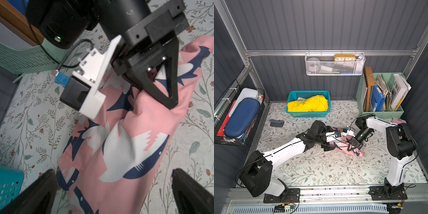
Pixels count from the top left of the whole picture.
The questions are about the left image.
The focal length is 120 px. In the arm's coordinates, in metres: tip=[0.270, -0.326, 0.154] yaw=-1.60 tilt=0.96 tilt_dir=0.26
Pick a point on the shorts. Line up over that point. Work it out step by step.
Shorts: pixel (128, 148)
Going straight down, the gripper lands at: (132, 171)
Error right in the image ≈ -0.002 m
Error up in the image ≈ 0.025 m
Image right, in the arm's axes = (cos(yaw), sin(yaw)) = (cos(-1.60), sin(-1.60)) = (-0.029, -1.000)
Image up, in the arm's axes = (-sin(yaw), cos(yaw)) = (1.000, -0.029)
Move = error right × image right + error up × image up = -0.002 × (-0.029, -1.000) + 0.025 × (1.000, -0.029) = (0.025, 0.001) m
Goal = tip + move = (0.270, -0.326) + (0.025, 0.001) = (0.295, -0.325) m
Distance to move = √(0.025² + 0.001²) = 0.025 m
Lined up to begin with (within 0.02 m)? 0.025 ≥ 0.02, so no
